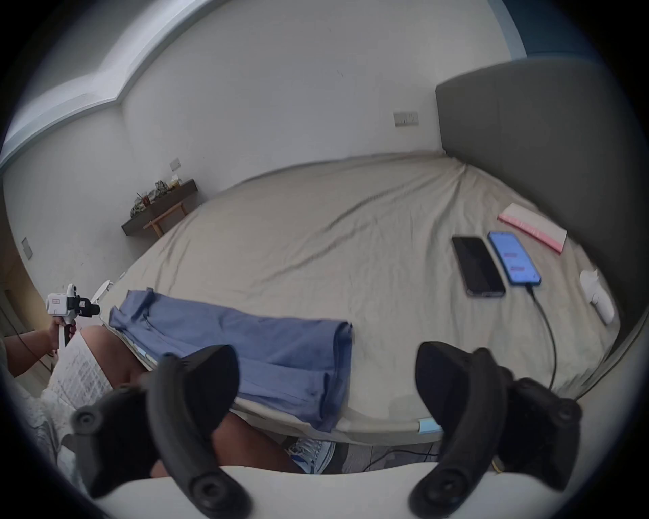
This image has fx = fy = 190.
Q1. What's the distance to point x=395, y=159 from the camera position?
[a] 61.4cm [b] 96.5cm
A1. [b]

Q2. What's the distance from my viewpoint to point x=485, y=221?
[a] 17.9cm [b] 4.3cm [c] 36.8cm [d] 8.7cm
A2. [c]

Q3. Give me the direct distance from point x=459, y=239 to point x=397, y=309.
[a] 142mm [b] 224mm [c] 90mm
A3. [b]

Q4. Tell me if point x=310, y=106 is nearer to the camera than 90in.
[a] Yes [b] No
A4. [a]

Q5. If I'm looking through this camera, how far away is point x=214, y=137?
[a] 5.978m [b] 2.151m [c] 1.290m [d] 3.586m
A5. [c]

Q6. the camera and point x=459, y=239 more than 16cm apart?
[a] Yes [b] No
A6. [a]

